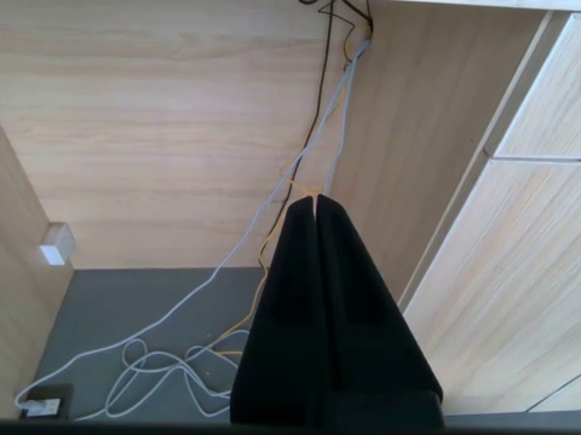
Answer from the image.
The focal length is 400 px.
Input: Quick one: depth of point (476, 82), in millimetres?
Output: 397 mm
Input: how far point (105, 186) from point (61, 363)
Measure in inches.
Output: 18.0 in
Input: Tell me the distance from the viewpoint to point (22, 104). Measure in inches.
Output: 32.2 in
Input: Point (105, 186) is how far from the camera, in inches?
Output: 38.4 in
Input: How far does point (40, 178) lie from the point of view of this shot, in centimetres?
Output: 94.5 cm
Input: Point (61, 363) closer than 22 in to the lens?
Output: No
